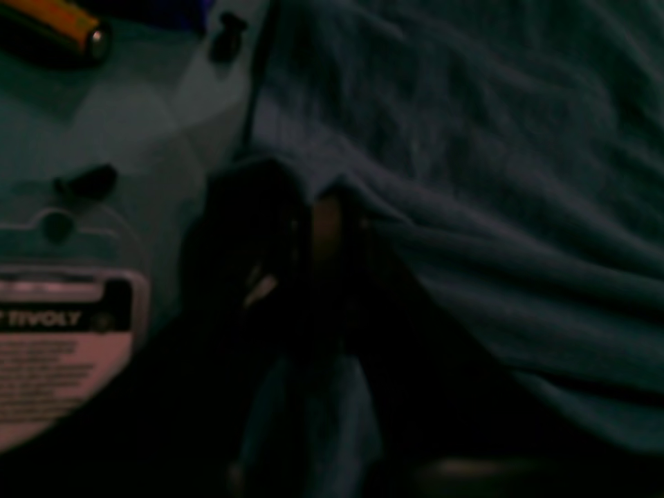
**Question:** What's the distance from my viewpoint to the surface at 37,85?
A. 4.3 inches B. 2.5 inches
**Answer:** A.

**Question:** what depth is the surface at 56,113 at
A. 1.0 inches B. 4.3 inches C. 2.1 inches D. 0.5 inches
**Answer:** B.

**Question:** How far away does the surface at 120,349 sit from the point where this was shot?
A. 3.7 inches B. 7.7 inches
**Answer:** A.

**Question:** Report the depth value at the surface at 155,101.
A. 3.3 inches B. 2.3 inches C. 4.7 inches D. 6.6 inches
**Answer:** C.

**Question:** What's the z-distance of the surface at 481,41 from the camera?
A. 2.5 inches B. 4.0 inches C. 6.4 inches
**Answer:** C.

**Question:** Which one is more in the foreground, the surface at 449,271 or the surface at 45,123?
A. the surface at 449,271 B. the surface at 45,123
**Answer:** B.

